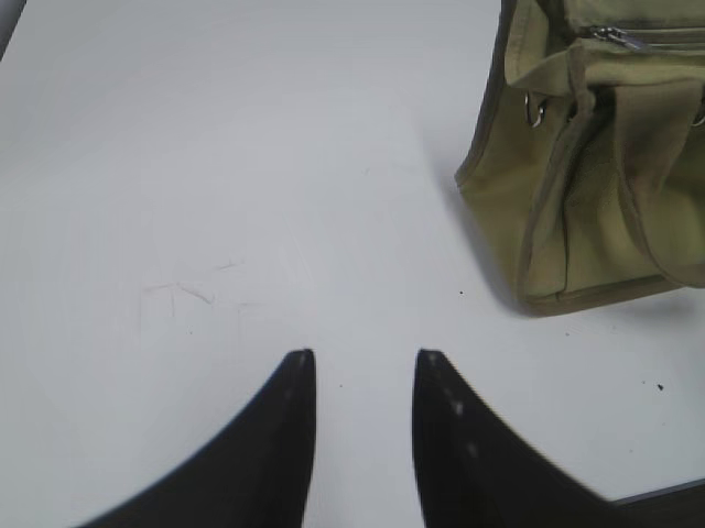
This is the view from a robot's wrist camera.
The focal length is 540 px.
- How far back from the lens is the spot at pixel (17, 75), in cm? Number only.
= 66.4
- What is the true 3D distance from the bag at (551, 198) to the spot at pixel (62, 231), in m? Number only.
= 0.410
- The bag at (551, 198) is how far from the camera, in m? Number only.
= 0.352
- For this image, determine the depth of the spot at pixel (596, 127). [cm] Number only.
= 31.8
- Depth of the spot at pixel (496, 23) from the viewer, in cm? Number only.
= 70.7
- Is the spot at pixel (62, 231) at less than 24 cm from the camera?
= No
